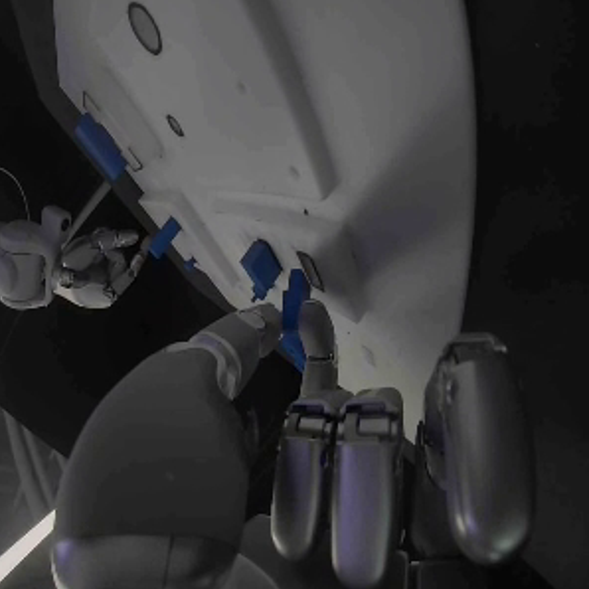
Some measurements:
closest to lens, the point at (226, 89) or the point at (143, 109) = point at (226, 89)
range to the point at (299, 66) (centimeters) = 7.8
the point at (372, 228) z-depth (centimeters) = 10.8
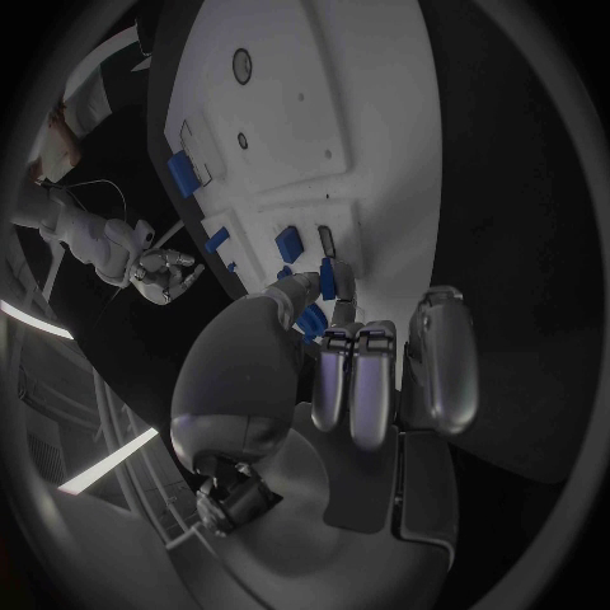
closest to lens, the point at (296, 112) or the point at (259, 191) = point at (296, 112)
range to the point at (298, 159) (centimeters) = 9.9
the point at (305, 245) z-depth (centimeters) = 15.1
